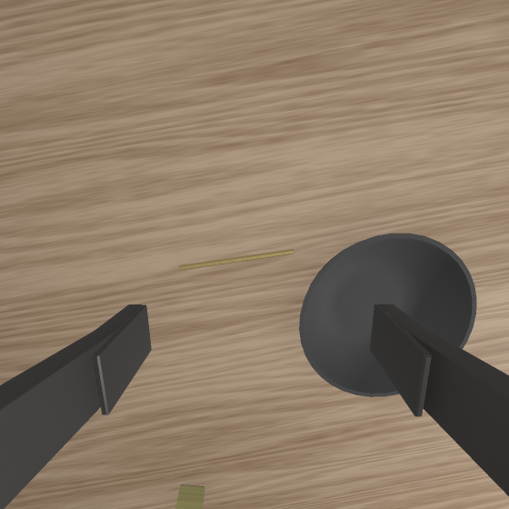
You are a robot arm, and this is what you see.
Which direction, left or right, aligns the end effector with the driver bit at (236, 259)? Left!
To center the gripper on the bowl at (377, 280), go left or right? Going by the photo, right.
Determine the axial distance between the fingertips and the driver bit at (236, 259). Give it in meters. Approximately 0.08 m.
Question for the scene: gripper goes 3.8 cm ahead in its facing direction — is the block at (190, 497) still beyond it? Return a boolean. True
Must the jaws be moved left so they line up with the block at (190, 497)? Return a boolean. True
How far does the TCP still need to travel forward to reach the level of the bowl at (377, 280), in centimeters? Looks like 9 cm.
